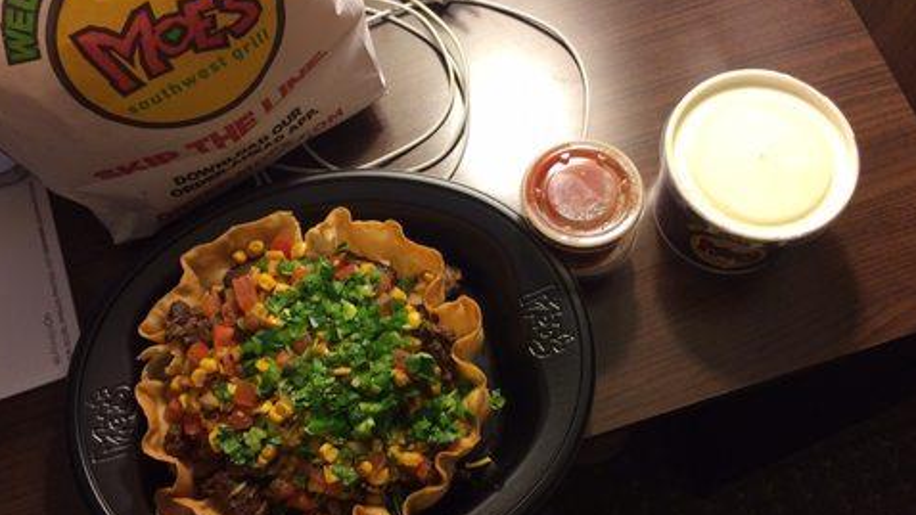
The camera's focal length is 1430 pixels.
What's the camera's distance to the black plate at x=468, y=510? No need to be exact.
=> approximately 24 inches
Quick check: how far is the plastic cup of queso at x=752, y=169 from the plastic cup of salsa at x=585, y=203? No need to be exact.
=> approximately 3 inches
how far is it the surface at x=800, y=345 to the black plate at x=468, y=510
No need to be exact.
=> approximately 7 inches
